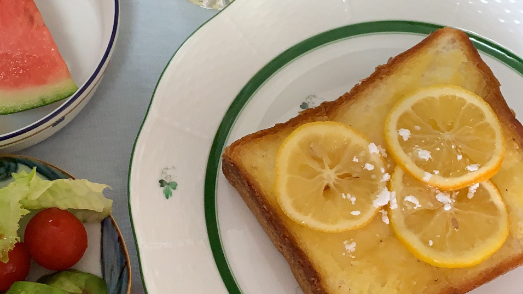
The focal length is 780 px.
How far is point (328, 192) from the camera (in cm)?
34.0
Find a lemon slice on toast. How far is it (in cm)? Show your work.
Pixel: (447, 221)
Endpoints: (390, 206), (507, 235)
Size in pixels = sqrt((507 - 390)**2 + (235 - 206)**2) = 121 px
Actual size ~ 5.2 cm
Distance from the camera = focal length * actual size / size in pixels = 780 * 5.2 / 121 = 33.5 cm
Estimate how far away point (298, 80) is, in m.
0.39
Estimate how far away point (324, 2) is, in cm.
38.9
